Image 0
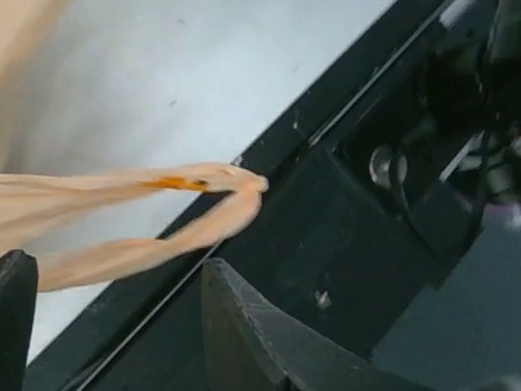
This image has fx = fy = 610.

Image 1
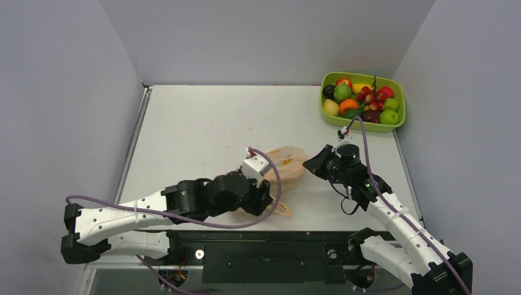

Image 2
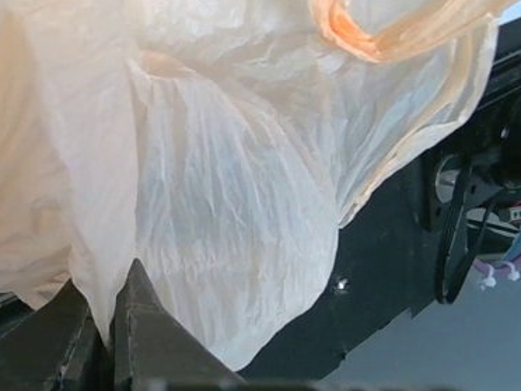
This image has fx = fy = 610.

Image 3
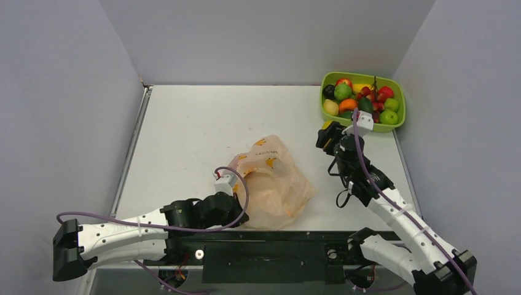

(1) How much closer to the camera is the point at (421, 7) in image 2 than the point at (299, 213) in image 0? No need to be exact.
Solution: 175 millimeters
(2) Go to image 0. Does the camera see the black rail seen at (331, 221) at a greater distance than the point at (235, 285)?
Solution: yes
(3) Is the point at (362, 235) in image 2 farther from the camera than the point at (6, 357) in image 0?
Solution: yes
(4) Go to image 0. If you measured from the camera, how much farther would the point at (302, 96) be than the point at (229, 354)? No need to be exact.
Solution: 343 millimeters
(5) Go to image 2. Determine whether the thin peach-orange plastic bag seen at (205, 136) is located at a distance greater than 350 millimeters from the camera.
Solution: no
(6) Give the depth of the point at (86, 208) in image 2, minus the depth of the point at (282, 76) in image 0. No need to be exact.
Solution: -322 millimeters
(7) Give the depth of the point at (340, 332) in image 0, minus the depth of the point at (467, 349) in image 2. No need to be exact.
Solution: -72 millimeters
